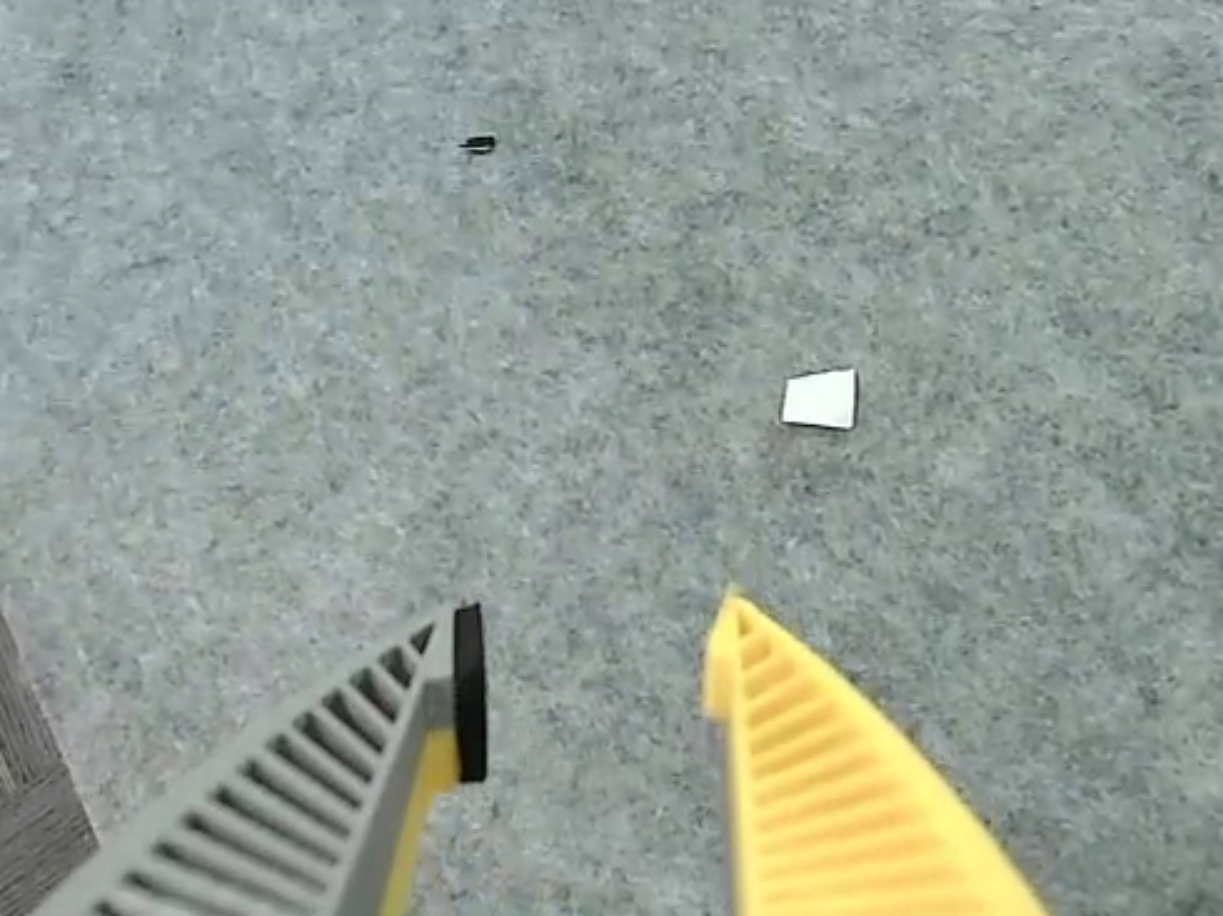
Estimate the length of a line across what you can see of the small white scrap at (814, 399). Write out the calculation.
Actual size ≈ 1.5 cm
Edges: (782, 399), (857, 399)
Apparent size = 857 - 782 = 75 px
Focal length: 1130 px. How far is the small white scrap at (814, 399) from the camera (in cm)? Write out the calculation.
Distance from the camera = focal length · actual size / apparent size = 1130 · 1.5 / 75 = 22.6 cm
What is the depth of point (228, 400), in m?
0.27
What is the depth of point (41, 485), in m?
0.27
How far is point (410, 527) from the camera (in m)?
0.24
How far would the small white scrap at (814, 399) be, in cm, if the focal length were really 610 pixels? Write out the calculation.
Distance from the camera = focal length · actual size / apparent size = 610 · 1.5 / 75 = 12.2 cm
